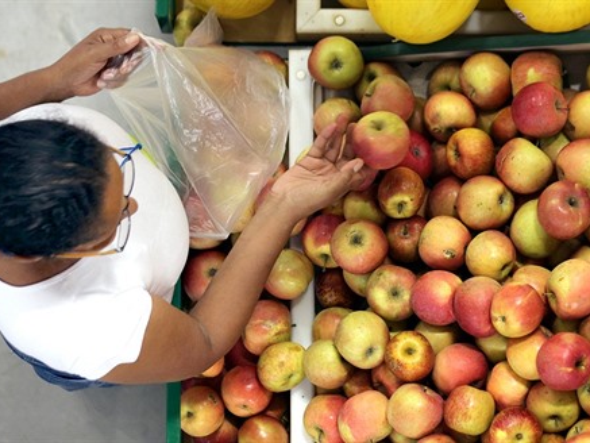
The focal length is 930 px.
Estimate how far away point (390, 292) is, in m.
1.809
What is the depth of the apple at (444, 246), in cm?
179.2
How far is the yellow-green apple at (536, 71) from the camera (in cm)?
182.9
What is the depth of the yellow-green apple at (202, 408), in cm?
193.4
